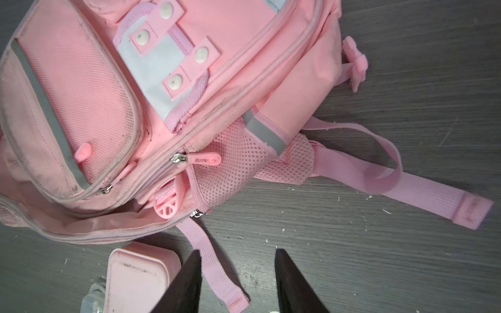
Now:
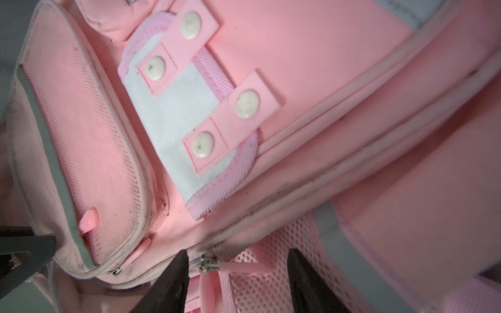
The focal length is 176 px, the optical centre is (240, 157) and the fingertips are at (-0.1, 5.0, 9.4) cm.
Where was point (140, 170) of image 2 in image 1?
[133, 101]
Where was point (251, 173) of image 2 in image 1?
[204, 94]
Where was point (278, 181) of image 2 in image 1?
[220, 98]
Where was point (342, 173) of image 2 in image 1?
[253, 88]
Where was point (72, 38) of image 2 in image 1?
[76, 17]
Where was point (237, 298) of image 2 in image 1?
[200, 181]
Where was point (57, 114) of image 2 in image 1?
[52, 76]
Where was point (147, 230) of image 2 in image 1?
[136, 148]
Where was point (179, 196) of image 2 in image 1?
[159, 122]
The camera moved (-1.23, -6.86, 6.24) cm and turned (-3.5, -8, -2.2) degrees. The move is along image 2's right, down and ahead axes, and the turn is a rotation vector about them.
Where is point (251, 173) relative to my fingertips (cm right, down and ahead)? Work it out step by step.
Same point in image 1: (204, 94)
Lens distortion: small, but non-square pixels can throw off triangulation
Depth by eye ~ 8.9 cm
Right of the camera = (x - centre x) * depth / focal length = (251 - 240) * 8.9 / 176 = 0.6 cm
Down from the camera = (y - centre y) * depth / focal length = (173 - 157) * 8.9 / 176 = 0.8 cm
Offset = (right, down, depth) - fingertips = (0.6, 0.8, 8.9) - (-0.1, 5.0, 9.4) = (0.7, -4.2, -0.5) cm
Between the fingers? no
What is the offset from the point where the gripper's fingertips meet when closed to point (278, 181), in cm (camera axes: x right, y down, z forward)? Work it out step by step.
Same point in image 1: (220, 98)
Lens distortion: small, but non-square pixels can throw off triangulation
Depth by eye ~ 8.8 cm
Right of the camera = (x - centre x) * depth / focal length = (278 - 240) * 8.8 / 176 = 1.9 cm
Down from the camera = (y - centre y) * depth / focal length = (181 - 157) * 8.8 / 176 = 1.2 cm
Offset = (right, down, depth) - fingertips = (1.9, 1.2, 8.8) - (-0.1, 5.0, 9.4) = (2.0, -3.8, -0.6) cm
Between the fingers? no
